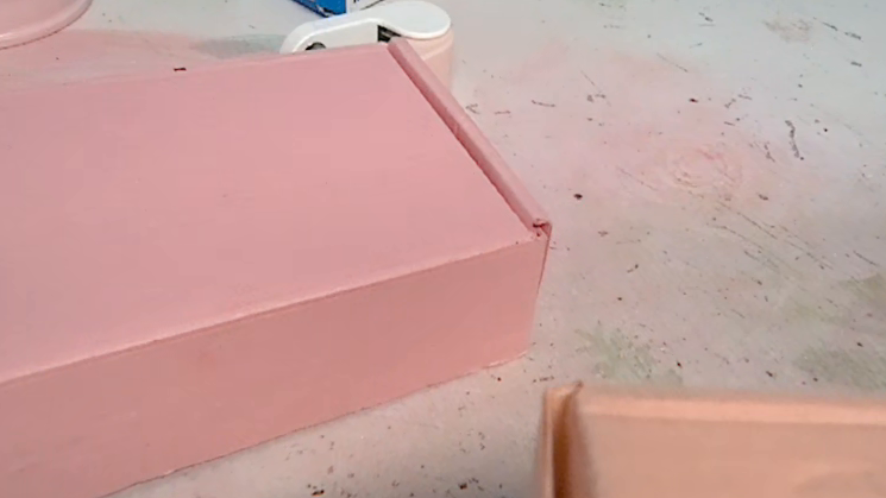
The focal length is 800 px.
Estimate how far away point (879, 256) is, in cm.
30.0
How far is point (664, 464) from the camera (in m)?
0.08
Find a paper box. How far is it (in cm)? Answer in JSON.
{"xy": [150, 270], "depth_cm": 18.2}
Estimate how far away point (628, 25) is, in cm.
40.1
